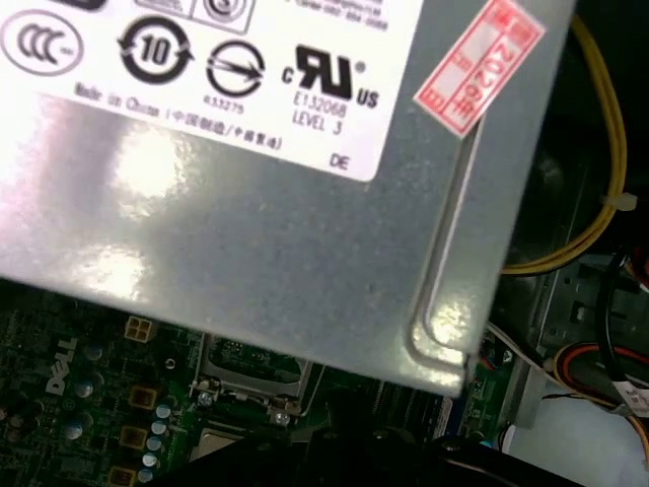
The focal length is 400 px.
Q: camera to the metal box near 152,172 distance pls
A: It's 4.1 centimeters away.
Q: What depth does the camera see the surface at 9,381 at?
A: Close to 17.8 centimeters.
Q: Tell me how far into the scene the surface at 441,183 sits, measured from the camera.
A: Depth: 4.3 centimeters.
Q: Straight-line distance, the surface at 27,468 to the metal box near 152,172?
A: Best guess: 20.9 centimeters.
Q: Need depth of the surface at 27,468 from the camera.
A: Depth: 17.9 centimeters.
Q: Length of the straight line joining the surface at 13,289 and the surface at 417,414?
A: It comes to 18.7 centimeters.
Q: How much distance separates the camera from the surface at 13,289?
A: I'd say 17.2 centimeters.
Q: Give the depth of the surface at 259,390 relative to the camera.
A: The depth is 18.2 centimeters.
